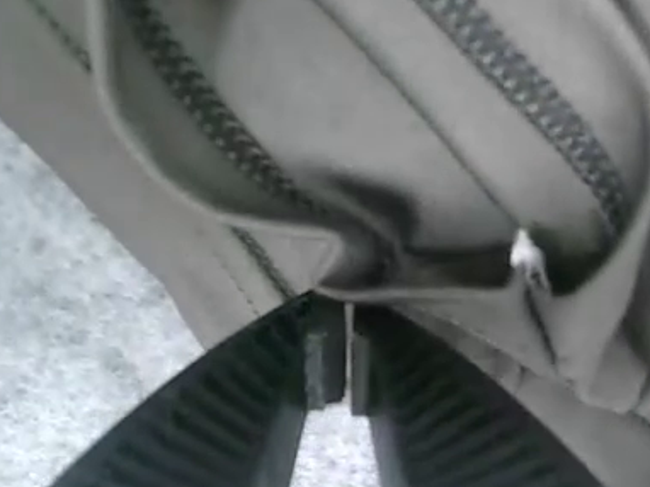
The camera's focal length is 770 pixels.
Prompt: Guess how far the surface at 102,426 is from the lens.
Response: approximately 172 millimetres

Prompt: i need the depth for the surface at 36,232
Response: approximately 141 millimetres

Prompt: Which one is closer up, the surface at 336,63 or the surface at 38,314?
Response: the surface at 336,63

